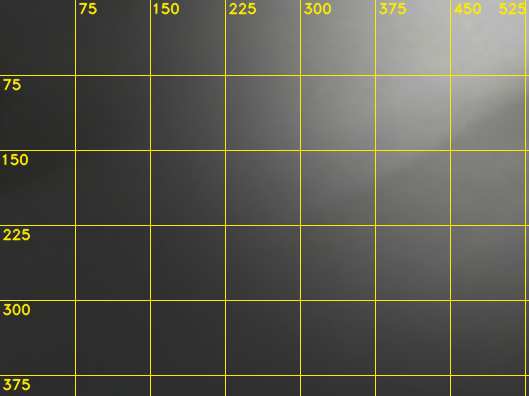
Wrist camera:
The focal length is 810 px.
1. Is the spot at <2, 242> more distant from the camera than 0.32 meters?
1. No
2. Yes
1
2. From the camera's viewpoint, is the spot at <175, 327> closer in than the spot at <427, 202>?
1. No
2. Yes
2
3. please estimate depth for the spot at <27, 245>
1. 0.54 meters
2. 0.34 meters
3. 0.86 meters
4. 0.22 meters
4
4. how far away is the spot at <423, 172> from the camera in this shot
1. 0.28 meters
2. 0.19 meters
1
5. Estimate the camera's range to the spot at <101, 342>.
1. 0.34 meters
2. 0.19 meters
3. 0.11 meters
2
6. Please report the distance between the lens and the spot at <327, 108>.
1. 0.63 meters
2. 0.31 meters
2
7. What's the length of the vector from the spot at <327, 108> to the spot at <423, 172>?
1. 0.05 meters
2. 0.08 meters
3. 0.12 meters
1
